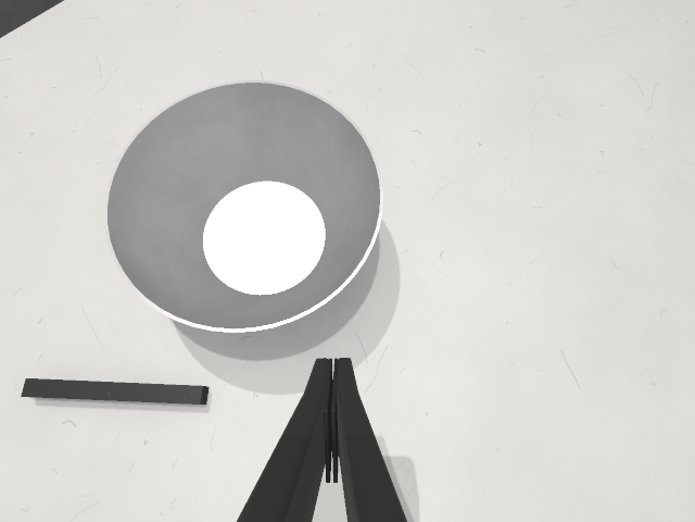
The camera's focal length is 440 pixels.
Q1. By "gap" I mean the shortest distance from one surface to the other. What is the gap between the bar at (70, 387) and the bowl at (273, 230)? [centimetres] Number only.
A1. 3.8

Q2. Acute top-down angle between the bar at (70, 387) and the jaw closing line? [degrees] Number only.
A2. 3

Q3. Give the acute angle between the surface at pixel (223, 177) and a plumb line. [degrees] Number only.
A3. 36

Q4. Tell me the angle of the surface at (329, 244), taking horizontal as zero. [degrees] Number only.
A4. 53

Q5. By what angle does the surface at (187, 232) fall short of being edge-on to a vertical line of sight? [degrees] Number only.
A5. 35

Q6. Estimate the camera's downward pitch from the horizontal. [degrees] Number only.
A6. 72

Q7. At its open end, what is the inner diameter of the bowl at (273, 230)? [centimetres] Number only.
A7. 11.5

